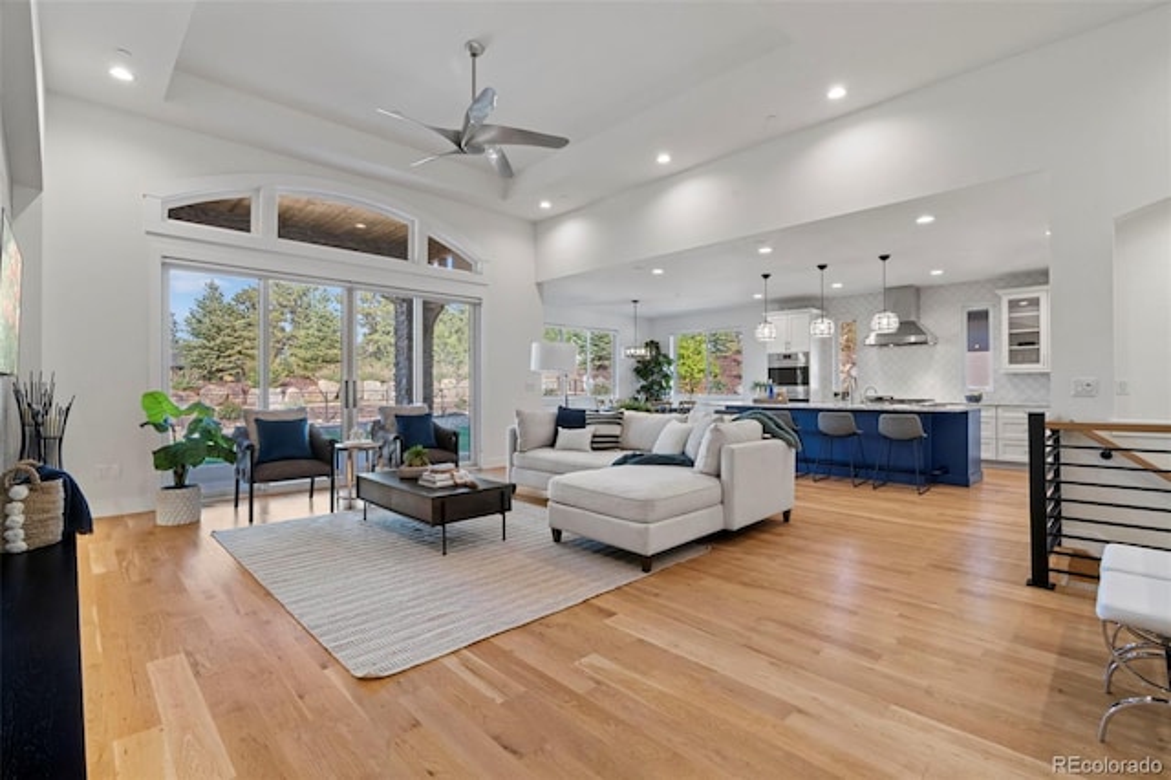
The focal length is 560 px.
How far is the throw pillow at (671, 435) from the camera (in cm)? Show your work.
Opposite edges: (651, 452), (691, 425)
Real size ≈ 40.6 cm
Apparent size = √((691 - 651)² + (452 - 425)²) = 48 px
Distance = focal length · real size / apparent size = 560 · 40.6 / 48 = 473.7 cm
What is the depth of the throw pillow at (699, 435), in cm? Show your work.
Opposite edges: (708, 413), (686, 456)
Real size ≈ 38.0 cm
Apparent size = √((708 - 686)² + (456 - 413)²) = 48 px
Distance = focal length · real size / apparent size = 560 · 38.0 / 48 = 443.3 cm
